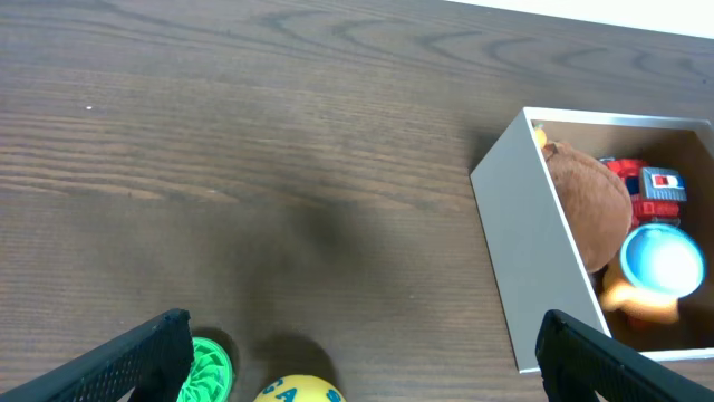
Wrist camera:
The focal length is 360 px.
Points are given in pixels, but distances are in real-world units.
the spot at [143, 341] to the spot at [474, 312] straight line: 10.8 inches.
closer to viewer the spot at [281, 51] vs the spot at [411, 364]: The spot at [411, 364].
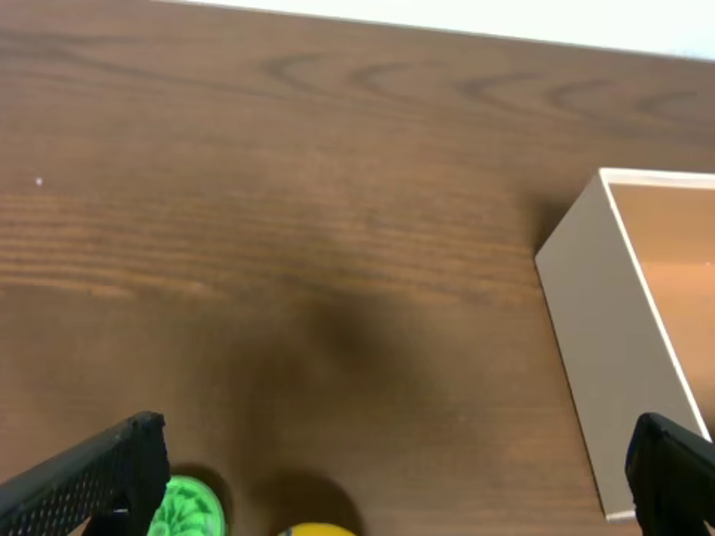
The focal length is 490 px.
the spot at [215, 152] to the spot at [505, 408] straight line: 11.6 inches.
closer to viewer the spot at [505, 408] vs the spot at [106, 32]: The spot at [505, 408].
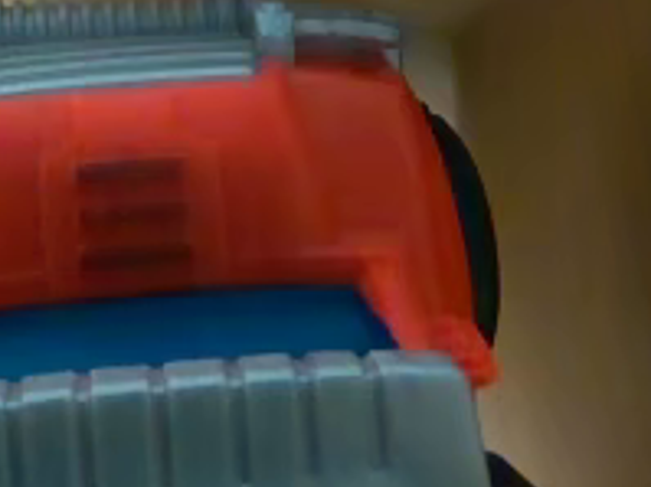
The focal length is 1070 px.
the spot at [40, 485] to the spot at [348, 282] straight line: 1.2 inches.
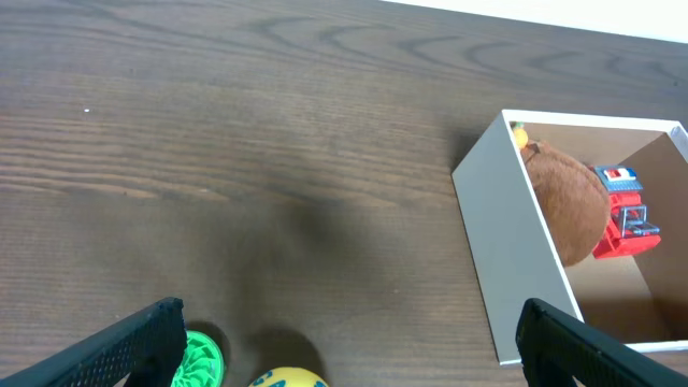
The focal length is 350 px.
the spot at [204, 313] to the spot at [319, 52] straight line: 12.8 inches.
